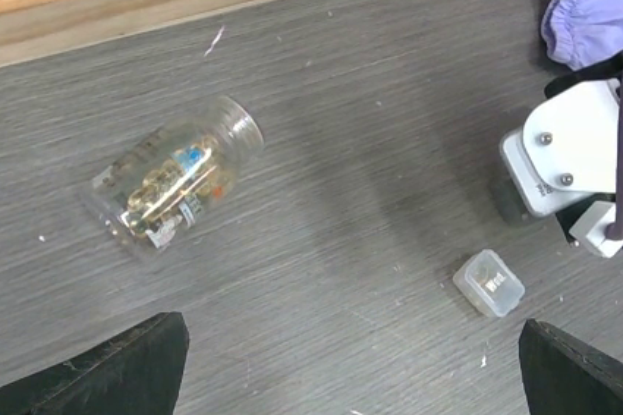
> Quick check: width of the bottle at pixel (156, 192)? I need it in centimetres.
To fit around the bottle at pixel (156, 192), the fingers should spread 4.8 cm.
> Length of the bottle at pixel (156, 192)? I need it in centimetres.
The length of the bottle at pixel (156, 192) is about 9.6 cm.
